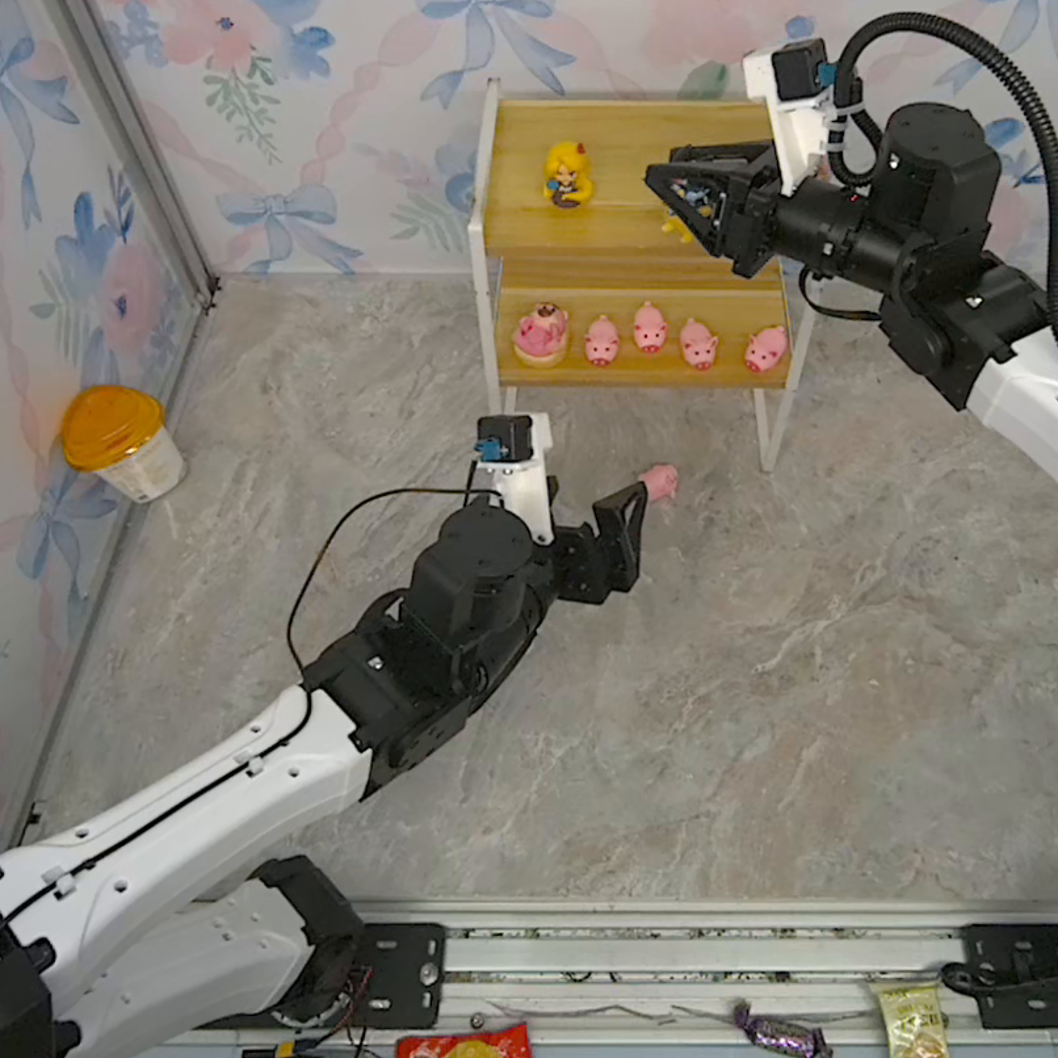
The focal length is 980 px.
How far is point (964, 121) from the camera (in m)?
0.582
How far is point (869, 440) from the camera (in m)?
1.088
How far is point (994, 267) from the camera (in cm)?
62.2
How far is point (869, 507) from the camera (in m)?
1.035
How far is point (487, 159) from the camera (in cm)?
82.8
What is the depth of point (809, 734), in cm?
88.4
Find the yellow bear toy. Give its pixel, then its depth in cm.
(567, 162), 78.7 cm
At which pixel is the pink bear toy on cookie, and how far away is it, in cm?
(540, 338), 92.4 cm
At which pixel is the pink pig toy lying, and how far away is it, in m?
(698, 347), 0.928 m
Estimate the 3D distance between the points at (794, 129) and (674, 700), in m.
0.529
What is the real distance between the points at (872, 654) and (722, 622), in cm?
14.3
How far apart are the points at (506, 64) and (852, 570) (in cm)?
63.6
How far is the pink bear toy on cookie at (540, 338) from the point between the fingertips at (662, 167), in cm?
26.5
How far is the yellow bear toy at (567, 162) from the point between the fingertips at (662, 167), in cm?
10.9
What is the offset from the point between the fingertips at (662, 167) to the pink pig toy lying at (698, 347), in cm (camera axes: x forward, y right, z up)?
22.0, 4.6, -12.2
